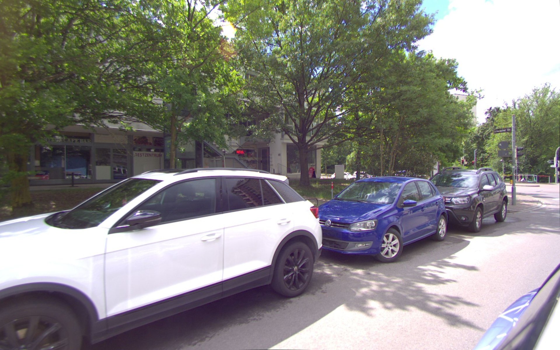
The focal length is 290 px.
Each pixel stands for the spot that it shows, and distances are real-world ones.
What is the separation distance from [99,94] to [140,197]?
284 inches

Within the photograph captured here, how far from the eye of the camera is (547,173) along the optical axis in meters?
38.8

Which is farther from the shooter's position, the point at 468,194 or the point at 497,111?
the point at 497,111

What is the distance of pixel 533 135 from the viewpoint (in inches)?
1866

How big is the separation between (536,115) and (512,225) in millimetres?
53298

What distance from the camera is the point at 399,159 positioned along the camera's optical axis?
1444cm

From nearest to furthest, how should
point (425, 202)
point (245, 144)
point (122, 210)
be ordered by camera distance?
point (122, 210) < point (425, 202) < point (245, 144)

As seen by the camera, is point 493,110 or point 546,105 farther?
point 493,110

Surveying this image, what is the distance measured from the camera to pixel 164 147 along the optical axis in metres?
19.1

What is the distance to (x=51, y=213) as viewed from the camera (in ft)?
10.3

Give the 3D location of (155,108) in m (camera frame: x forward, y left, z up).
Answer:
(11.03, 4.61, 2.30)

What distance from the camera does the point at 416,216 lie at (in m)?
5.63

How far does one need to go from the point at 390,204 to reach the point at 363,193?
187 cm

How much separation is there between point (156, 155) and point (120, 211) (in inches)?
758

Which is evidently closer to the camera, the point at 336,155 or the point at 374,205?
the point at 374,205

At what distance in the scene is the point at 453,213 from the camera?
6.90 m

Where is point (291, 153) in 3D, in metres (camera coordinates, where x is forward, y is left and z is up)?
(33.46, -1.77, 2.00)

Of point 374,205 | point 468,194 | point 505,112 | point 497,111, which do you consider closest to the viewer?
point 374,205

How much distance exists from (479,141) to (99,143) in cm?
7195

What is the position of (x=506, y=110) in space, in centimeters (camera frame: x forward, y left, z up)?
(5126, -4070, 1039)

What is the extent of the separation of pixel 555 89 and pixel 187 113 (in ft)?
206

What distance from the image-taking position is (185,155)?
732 inches

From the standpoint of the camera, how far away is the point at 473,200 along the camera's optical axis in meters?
7.53
